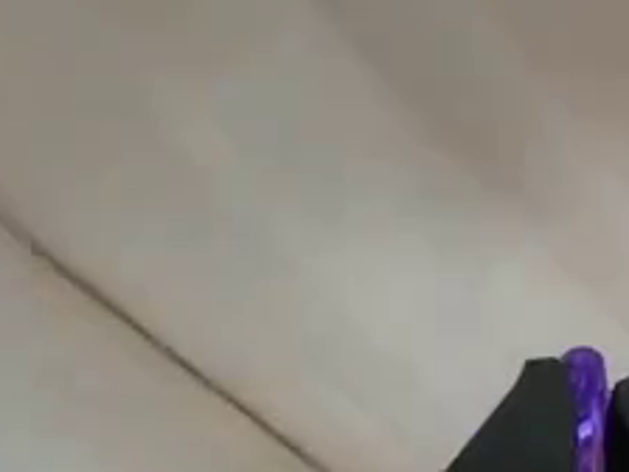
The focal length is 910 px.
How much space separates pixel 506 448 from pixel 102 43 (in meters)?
0.07

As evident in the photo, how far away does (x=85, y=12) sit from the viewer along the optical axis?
4.83 inches

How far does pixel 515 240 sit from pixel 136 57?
0.06 meters

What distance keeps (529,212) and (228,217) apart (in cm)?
4.3

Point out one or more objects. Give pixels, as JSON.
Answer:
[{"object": "purple trinket", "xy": [588, 397]}]

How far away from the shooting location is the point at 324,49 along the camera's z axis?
4.91 inches

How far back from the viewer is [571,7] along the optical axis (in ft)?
0.40

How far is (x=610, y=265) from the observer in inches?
5.46

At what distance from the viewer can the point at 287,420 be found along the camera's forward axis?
5.76 inches

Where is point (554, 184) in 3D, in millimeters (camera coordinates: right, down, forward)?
(36, -8, 133)

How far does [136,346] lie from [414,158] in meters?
0.05

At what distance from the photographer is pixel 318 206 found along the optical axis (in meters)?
0.13

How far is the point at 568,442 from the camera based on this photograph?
8.0 centimetres

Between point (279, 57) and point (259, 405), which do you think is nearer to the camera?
point (279, 57)

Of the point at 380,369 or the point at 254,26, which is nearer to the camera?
the point at 254,26

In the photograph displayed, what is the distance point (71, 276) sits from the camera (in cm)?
13.6

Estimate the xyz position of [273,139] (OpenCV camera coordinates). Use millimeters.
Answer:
(-5, -13, 129)
